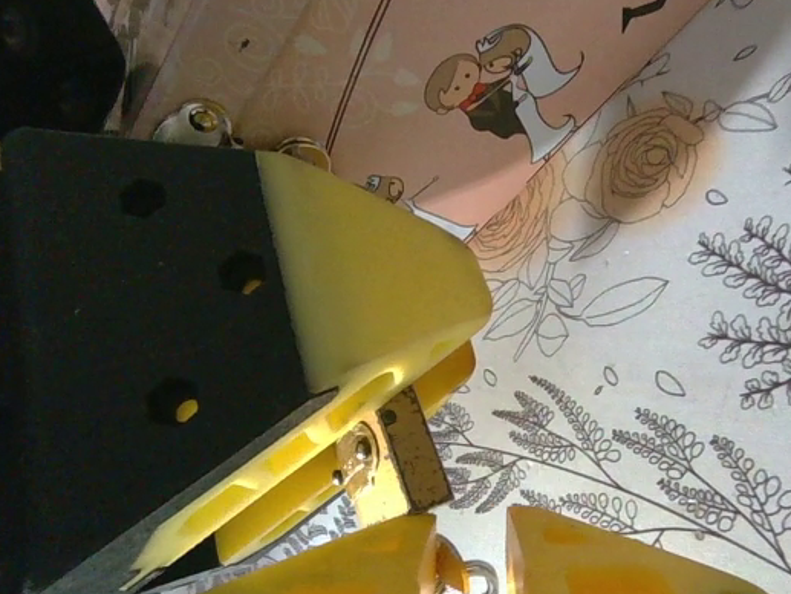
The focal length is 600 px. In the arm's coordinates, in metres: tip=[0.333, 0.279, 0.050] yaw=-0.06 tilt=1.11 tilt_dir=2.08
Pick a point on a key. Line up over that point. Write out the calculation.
Key: pixel (450, 574)
Going straight down, the gripper lands at: (469, 538)
Error right in the image ≈ -0.007 m
Error up in the image ≈ -0.005 m
Image right, in the arm's axes = (cos(yaw), sin(yaw)) = (cos(-0.06), sin(-0.06)) = (0.998, -0.060)
Image up, in the arm's axes = (-sin(yaw), cos(yaw)) = (0.060, 0.998)
Move = error right · image right + error up · image up = -0.007 · (0.998, -0.060) + (-0.005) · (0.060, 0.998) = (-0.007, -0.005) m
Target = tip + move = (0.333, 0.279) + (-0.007, -0.005) = (0.326, 0.274) m
Length of the move = √((-0.007)² + (-0.005)²) = 0.009 m
Already lined up (within 0.02 m)? 0.009 < 0.02, so yes
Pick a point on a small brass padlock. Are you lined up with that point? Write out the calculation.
Small brass padlock: pixel (378, 464)
Going straight down, the gripper lands at: (469, 538)
Error right in the image ≈ -0.009 m
Error up in the image ≈ 0.011 m
Image right, in the arm's axes = (cos(yaw), sin(yaw)) = (cos(-0.06), sin(-0.06)) = (0.998, -0.060)
Image up, in the arm's axes = (-sin(yaw), cos(yaw)) = (0.060, 0.998)
Move = error right · image right + error up · image up = -0.009 · (0.998, -0.060) + 0.011 · (0.060, 0.998) = (-0.008, 0.012) m
Target = tip + move = (0.333, 0.279) + (-0.008, 0.012) = (0.325, 0.291) m
Length of the move = √((-0.008)² + 0.012²) = 0.014 m
Lined up (within 0.02 m)? 0.014 < 0.02, so yes
